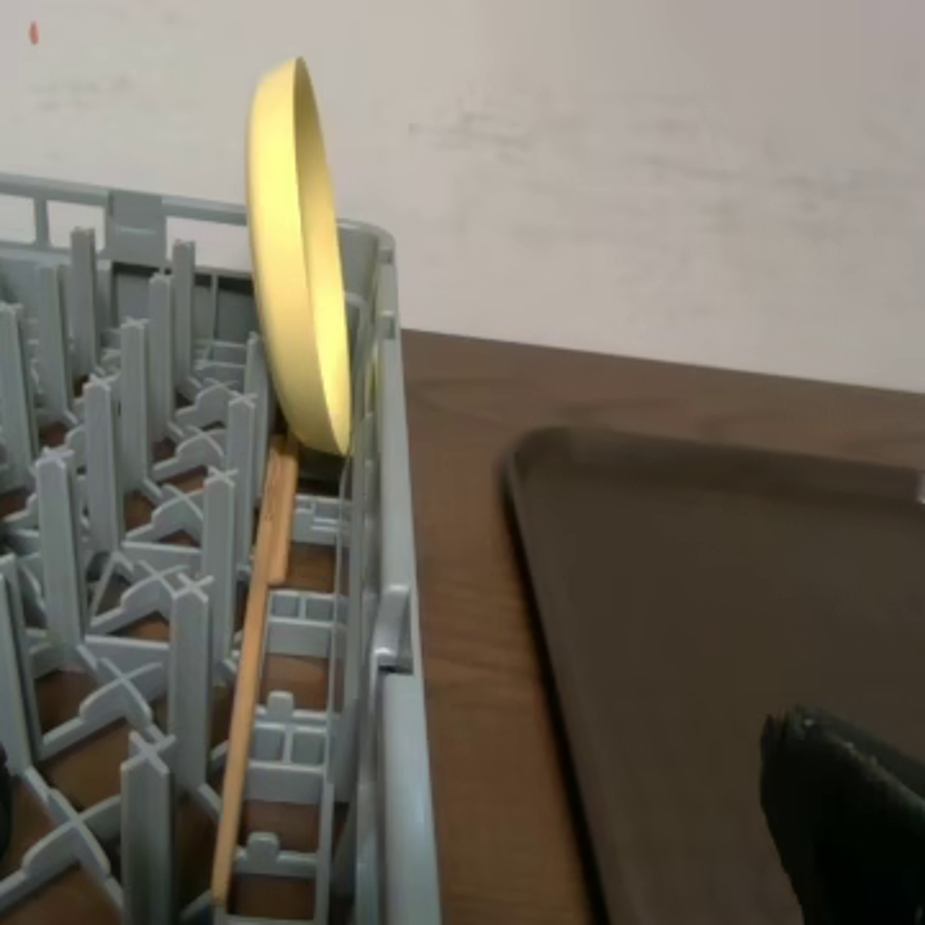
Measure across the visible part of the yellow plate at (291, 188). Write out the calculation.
Real size ≈ 15.7 cm
Opposite edges: (277, 69), (315, 448)
Size in the image = √((315 - 277)² + (448 - 69)²) = 381 px
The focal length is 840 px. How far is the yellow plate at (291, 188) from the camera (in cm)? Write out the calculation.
Distance = focal length · real size / size in the image = 840 · 15.7 / 381 = 34.6 cm
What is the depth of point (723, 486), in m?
0.49
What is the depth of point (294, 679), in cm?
31.3
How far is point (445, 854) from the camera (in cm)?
26.6
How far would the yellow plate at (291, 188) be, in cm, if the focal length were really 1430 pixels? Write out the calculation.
Distance = focal length · real size / size in the image = 1430 · 15.7 / 381 = 58.9 cm
